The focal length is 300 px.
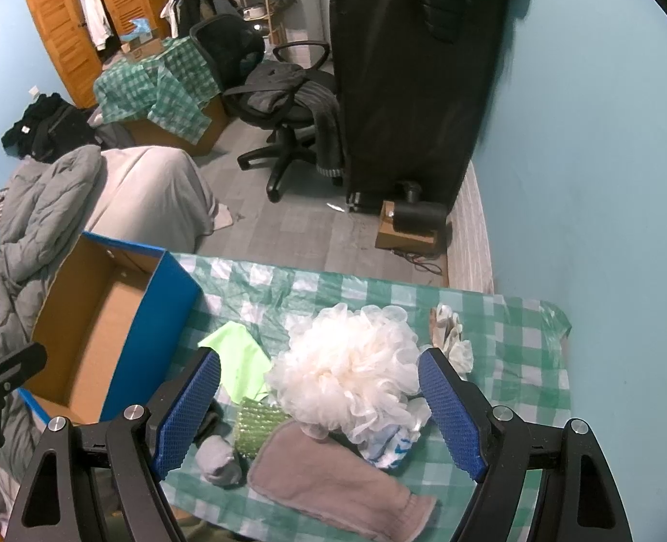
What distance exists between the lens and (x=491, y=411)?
7.2 cm

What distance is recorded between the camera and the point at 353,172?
44.81 inches

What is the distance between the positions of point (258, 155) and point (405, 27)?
1.092m

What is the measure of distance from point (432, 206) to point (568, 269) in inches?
30.59

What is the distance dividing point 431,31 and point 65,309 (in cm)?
101.5

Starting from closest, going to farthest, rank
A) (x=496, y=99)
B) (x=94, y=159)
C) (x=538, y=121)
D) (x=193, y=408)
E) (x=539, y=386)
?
(x=193, y=408), (x=539, y=386), (x=538, y=121), (x=496, y=99), (x=94, y=159)

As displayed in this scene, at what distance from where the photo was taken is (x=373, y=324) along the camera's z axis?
0.284m

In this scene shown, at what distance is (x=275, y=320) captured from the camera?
1.329ft

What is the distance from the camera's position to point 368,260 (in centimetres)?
124.9

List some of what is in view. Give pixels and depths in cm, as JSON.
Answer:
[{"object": "pink-brown mitt", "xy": [328, 484], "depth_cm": 26.5}, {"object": "pouf", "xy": [348, 373], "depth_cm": 25.7}, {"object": "white plastic bag", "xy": [394, 445], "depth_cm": 27.7}]

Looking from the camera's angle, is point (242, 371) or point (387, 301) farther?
point (387, 301)

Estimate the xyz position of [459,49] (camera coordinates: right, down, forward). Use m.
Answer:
(0.355, -0.609, 0.597)

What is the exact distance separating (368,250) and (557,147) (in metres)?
0.925

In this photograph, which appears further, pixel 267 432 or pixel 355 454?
pixel 267 432

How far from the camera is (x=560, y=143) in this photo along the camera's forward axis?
384 mm

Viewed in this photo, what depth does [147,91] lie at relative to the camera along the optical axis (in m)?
1.155

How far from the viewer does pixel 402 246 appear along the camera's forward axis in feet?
4.036

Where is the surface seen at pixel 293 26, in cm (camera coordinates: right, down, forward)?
(-28.5, -192.1, 173.6)
